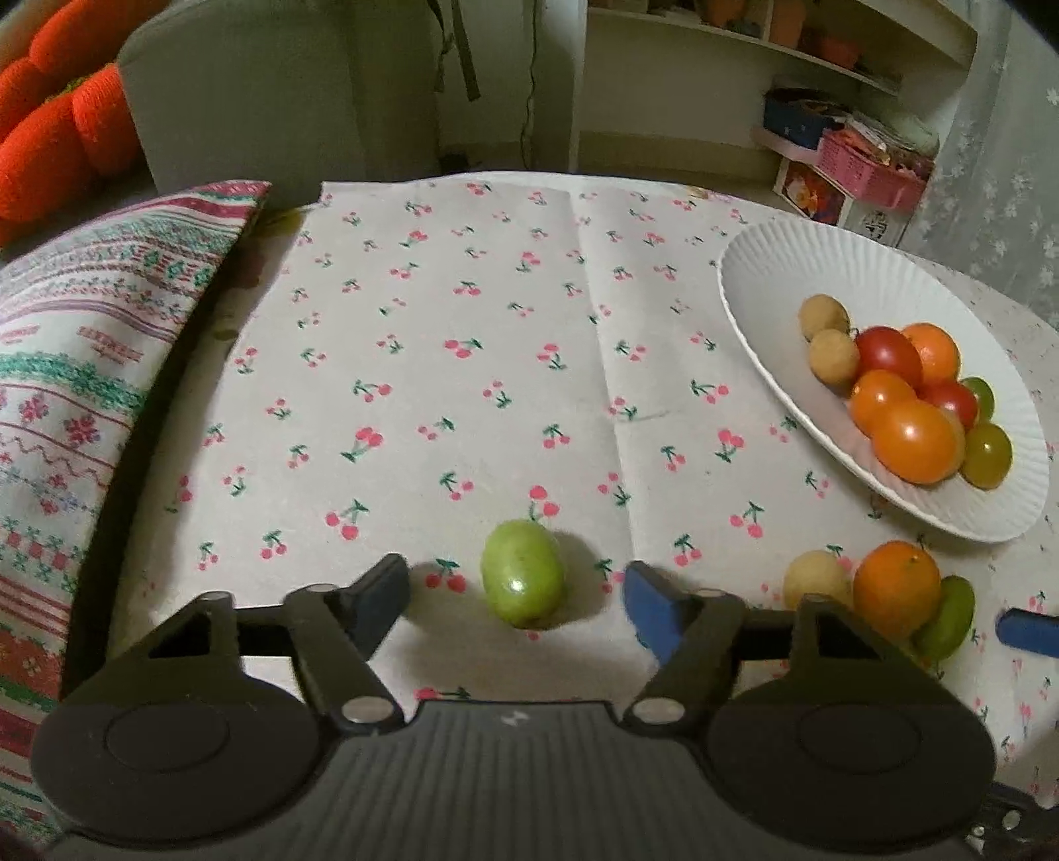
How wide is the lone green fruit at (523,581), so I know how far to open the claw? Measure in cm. About 2.5 cm.
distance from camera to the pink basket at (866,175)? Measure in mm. Close to 757 mm.
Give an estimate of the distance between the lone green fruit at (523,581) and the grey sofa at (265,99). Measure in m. They're about 0.342 m apart.
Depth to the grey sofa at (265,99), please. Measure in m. That's 0.239 m.
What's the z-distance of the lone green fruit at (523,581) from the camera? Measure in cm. 14.0 cm, roughly.
